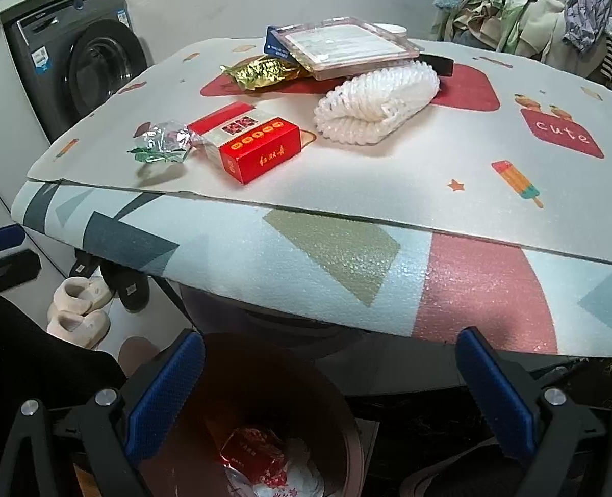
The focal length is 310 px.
<question>Which lies at a shorter distance from the camera: the gold wrapper at (264,71) or the table at (433,183)?</question>
<answer>I'd say the table.</answer>
<question>distance from camera to pixel (499,133) in mm?</question>
<answer>Looks like 236 millimetres.</answer>
<question>depth from camera for pixel (265,435)
In mm, please.</question>
<answer>409 millimetres.</answer>
<question>quick check: pixel (309,50) or the red cigarette box at (249,142) closer to cam?</question>
<answer>I'd say the red cigarette box at (249,142).</answer>
<question>Roughly how far is the table at (433,183) from the gold wrapper at (264,71) in the actual scene in mm?</question>
<answer>roughly 250 millimetres</answer>
